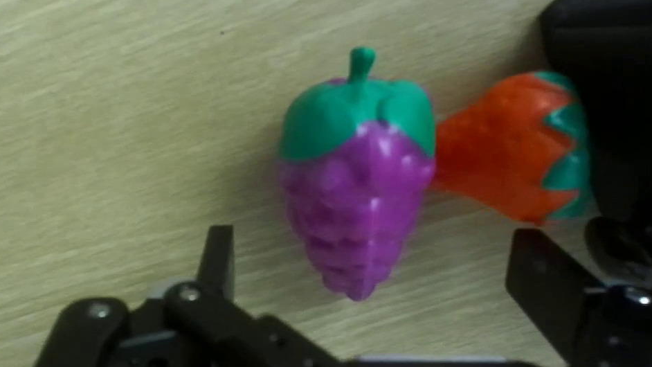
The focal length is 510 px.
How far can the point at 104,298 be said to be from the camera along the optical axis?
4.15 inches

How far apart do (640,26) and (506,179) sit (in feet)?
0.16

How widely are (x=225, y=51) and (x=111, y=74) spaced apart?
0.119 ft

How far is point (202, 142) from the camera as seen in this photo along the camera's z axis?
16.5 centimetres

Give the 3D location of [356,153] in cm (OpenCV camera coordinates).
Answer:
(0.7, -0.8, 12.8)

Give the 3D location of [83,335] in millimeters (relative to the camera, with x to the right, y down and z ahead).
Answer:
(-47, 30, 95)

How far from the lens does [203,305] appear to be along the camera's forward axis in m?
0.11

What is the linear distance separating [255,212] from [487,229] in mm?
86

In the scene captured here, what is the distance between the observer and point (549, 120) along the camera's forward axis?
5.51 inches

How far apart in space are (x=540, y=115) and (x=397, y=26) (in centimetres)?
5.3

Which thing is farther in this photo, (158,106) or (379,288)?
(379,288)

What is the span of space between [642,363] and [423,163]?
0.07m

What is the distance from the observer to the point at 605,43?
0.14 m

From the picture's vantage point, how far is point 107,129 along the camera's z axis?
0.518ft

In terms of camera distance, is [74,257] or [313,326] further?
[313,326]

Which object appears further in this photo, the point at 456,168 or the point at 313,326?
the point at 313,326

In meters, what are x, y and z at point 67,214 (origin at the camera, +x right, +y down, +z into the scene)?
(-0.087, 0.010, 0.164)

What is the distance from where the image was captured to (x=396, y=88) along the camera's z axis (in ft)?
0.45

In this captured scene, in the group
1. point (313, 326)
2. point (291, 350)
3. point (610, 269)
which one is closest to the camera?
point (291, 350)

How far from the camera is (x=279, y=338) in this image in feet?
0.30

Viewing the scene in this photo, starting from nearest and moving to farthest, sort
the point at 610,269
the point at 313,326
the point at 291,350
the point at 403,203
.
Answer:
1. the point at 291,350
2. the point at 403,203
3. the point at 610,269
4. the point at 313,326

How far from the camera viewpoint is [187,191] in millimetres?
169

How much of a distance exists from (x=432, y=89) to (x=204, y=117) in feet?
0.25
